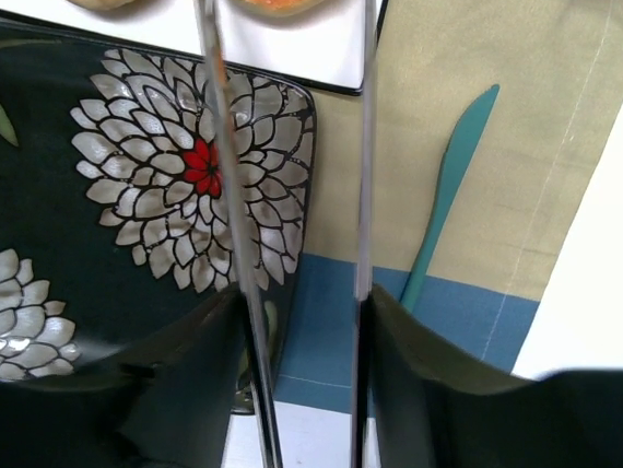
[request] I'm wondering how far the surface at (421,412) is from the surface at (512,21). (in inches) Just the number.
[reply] 7.5
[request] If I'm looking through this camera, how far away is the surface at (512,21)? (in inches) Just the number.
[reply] 7.5
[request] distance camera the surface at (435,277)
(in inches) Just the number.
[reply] 9.5
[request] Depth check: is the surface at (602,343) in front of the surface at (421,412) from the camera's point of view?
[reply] No.
